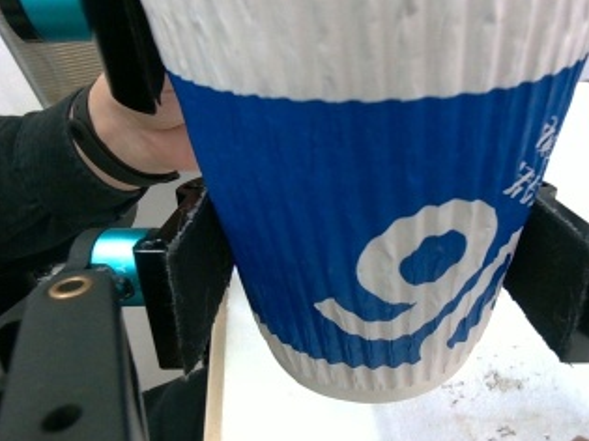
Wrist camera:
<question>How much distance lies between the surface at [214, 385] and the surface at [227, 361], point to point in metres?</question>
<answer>0.020 m</answer>
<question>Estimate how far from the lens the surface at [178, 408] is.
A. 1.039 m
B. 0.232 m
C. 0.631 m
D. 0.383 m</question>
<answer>D</answer>
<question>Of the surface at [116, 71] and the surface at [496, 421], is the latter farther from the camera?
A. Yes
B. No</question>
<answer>A</answer>
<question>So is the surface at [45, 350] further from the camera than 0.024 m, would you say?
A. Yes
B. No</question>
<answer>A</answer>
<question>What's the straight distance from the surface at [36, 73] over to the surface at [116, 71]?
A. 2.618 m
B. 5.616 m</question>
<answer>A</answer>
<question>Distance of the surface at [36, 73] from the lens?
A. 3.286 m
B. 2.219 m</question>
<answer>B</answer>
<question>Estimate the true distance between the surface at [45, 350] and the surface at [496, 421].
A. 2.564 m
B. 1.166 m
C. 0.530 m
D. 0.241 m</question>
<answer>D</answer>
